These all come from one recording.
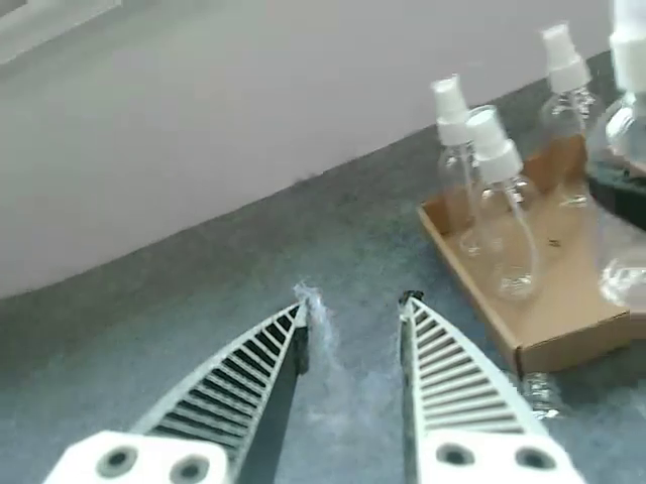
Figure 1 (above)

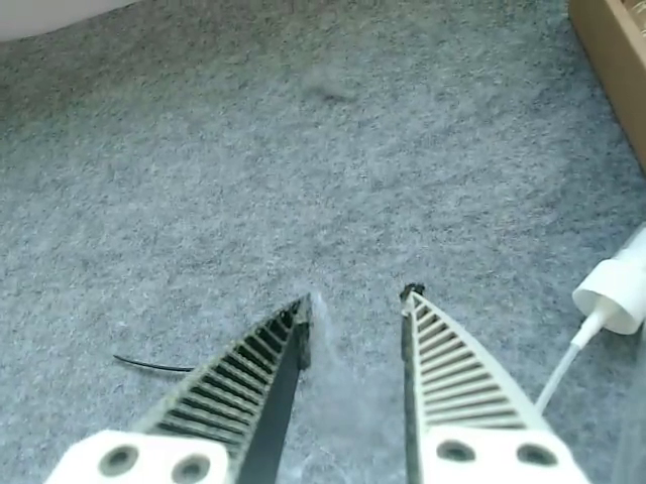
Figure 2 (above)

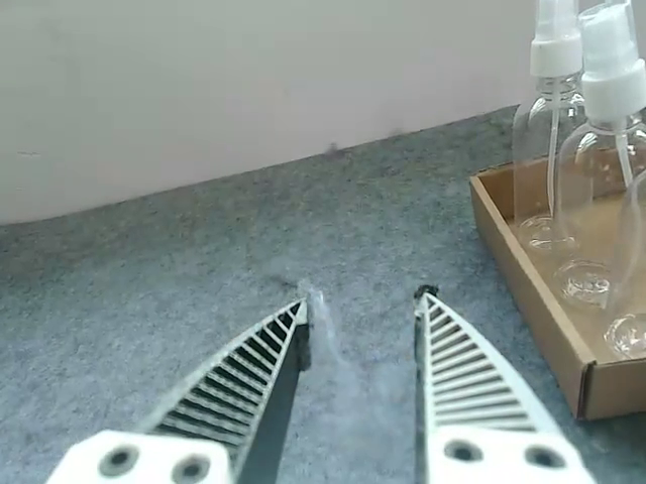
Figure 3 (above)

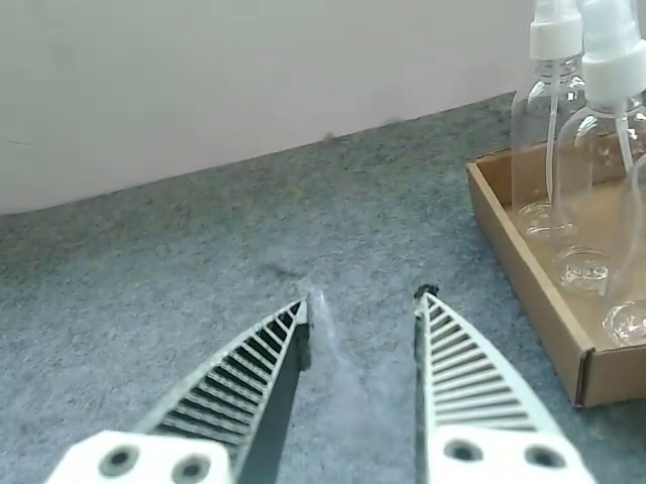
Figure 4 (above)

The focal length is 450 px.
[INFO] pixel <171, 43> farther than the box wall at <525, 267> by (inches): 7.4
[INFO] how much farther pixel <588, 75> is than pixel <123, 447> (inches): 4.2
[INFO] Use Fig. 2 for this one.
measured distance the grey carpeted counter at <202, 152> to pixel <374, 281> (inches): 6.0
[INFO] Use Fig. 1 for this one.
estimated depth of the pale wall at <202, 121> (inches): 18.9
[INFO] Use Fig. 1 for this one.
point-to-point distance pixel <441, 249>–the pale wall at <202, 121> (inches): 11.3
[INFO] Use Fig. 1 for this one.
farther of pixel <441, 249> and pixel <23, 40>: pixel <23, 40>
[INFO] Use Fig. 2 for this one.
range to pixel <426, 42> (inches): 10.9
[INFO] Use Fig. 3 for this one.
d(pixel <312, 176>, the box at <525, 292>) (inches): 9.8
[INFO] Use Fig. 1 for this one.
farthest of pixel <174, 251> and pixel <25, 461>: pixel <174, 251>
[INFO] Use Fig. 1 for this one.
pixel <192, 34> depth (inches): 16.5
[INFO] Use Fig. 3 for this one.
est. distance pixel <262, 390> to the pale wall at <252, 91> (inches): 14.9
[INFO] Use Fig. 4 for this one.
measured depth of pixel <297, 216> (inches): 14.6
